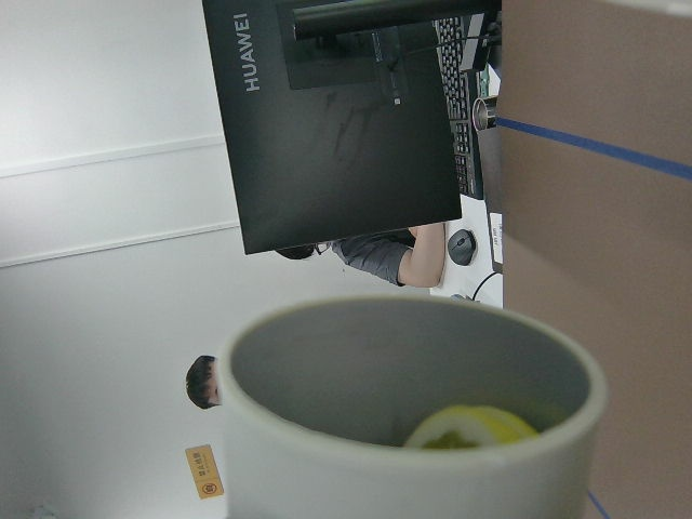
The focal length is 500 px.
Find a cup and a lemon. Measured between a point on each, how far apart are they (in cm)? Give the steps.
Cup: at (330, 381), depth ≈ 15.1 cm
Lemon: at (457, 426), depth ≈ 14.2 cm
Gap across the image ≈ 3.8 cm
Depth gap = 15.1 - 14.2 = 0.9 cm
Total distance = √(gap across the image² + depth gap²) = √(3.8² + 0.9²) = 3.9 cm
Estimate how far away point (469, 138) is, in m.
0.942
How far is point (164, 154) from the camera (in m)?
2.397
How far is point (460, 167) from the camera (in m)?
1.021
